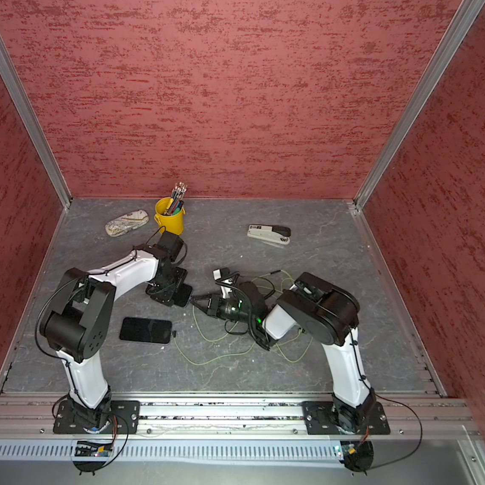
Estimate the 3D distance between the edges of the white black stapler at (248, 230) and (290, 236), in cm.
14.8
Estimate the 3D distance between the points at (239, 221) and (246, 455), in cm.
72.2
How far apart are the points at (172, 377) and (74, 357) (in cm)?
39.0
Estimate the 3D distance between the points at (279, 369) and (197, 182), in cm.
71.7
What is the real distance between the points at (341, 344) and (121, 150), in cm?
89.8
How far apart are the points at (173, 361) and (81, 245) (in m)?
0.523
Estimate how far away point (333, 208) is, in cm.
122.2
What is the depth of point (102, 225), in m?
1.137
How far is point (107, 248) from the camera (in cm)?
108.8
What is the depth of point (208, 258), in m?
1.062
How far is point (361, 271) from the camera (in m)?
1.035
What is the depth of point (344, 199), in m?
1.251
